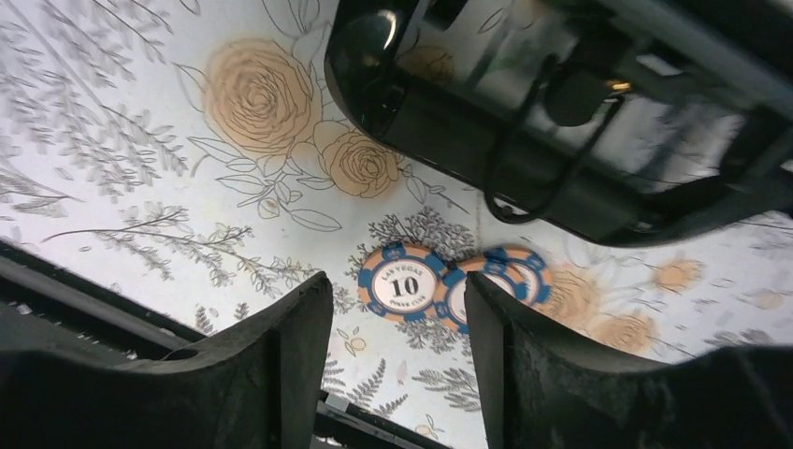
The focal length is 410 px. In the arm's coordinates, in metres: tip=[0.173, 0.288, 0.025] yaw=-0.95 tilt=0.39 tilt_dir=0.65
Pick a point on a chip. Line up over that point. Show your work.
Chip: pixel (403, 270)
Where the gripper would land: (399, 252)
Error right in the image ≈ 0.002 m
Error up in the image ≈ -0.009 m
Image right, in the arm's axes = (cos(yaw), sin(yaw)) = (cos(-0.95), sin(-0.95)) = (0.582, -0.813)
Image up, in the arm's axes = (-sin(yaw), cos(yaw)) = (0.813, 0.582)
Move = error right × image right + error up × image up = 0.002 × (0.582, -0.813) + (-0.009) × (0.813, 0.582) = (-0.006, -0.007) m
Goal = tip + move = (0.173, 0.288) + (-0.006, -0.007) = (0.167, 0.281) m
Distance to move = √((-0.006)² + (-0.007)²) = 0.009 m
Lined up already (within 0.02 m)? 0.009 < 0.02, so yes
